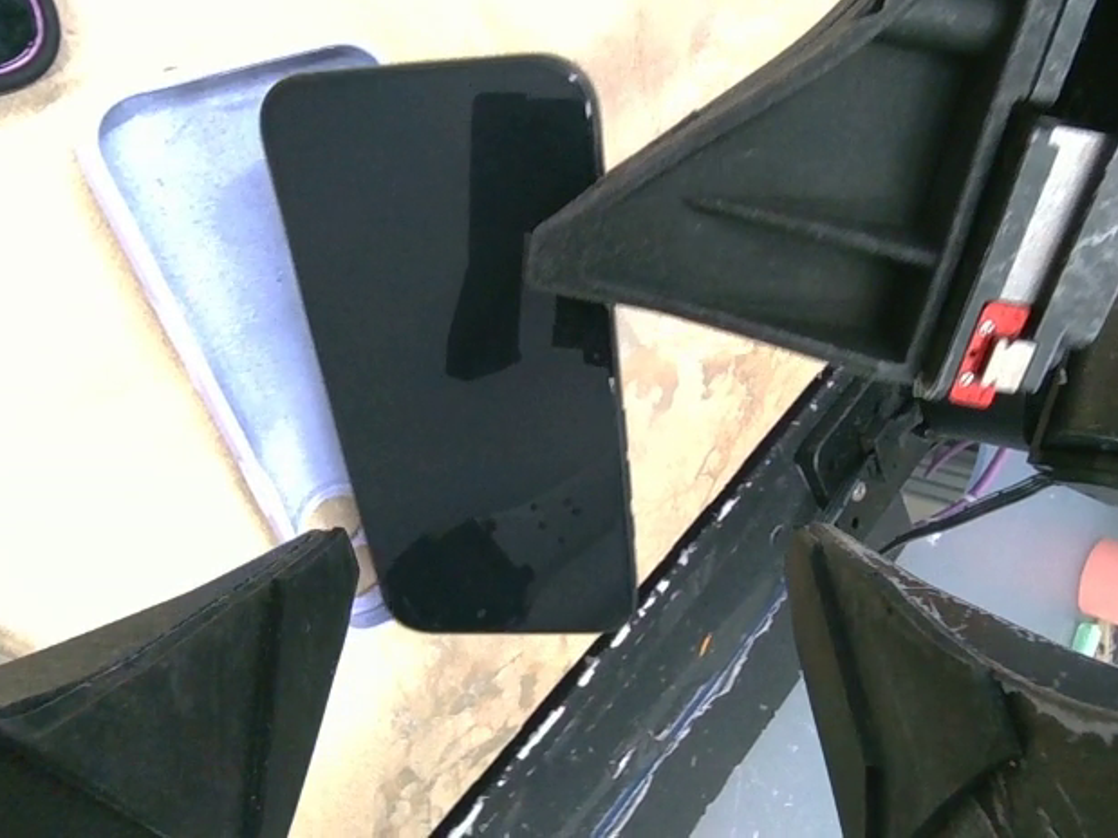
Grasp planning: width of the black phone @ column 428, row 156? About 69 mm across.
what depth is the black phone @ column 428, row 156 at Depth: 157 mm.
